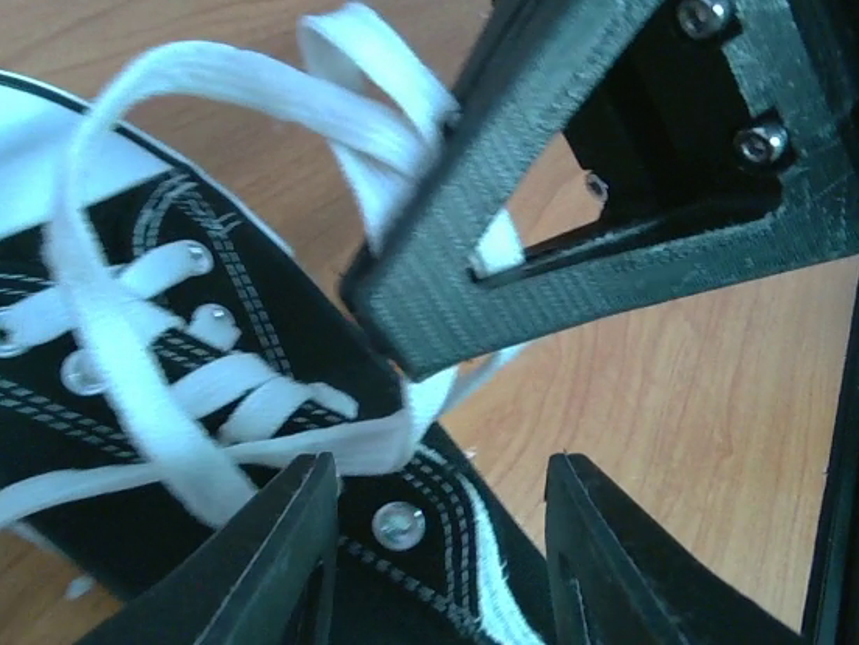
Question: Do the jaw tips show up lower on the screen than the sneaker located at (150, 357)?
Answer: Yes

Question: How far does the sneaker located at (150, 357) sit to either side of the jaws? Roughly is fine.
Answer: Left: 2 inches

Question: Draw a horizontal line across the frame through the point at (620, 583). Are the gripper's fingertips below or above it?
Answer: Above

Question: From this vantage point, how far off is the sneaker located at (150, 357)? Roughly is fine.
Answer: 5 inches

